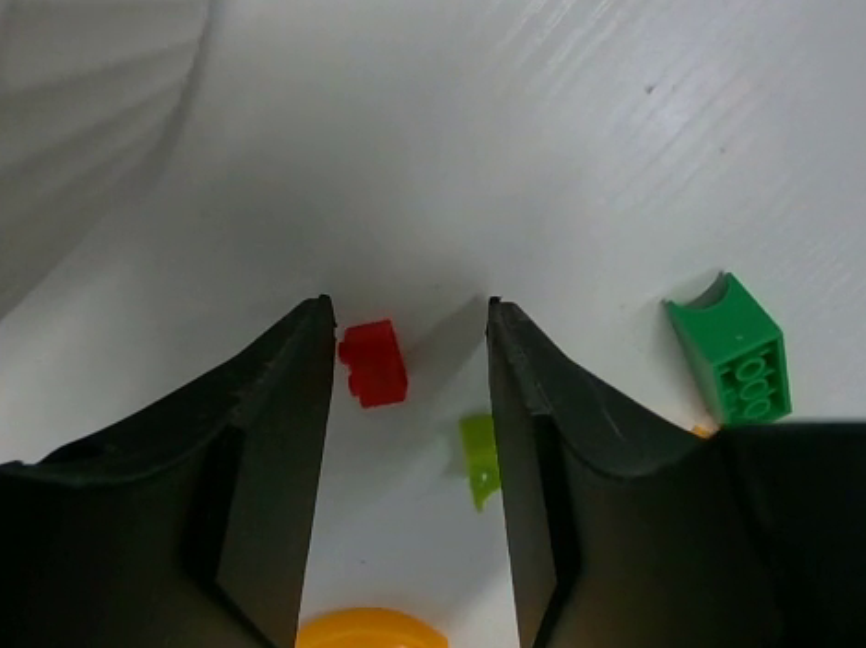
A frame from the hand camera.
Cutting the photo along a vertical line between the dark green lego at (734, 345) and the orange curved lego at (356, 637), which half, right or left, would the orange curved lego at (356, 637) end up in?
left
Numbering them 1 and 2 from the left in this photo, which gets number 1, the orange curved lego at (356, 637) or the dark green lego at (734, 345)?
the orange curved lego
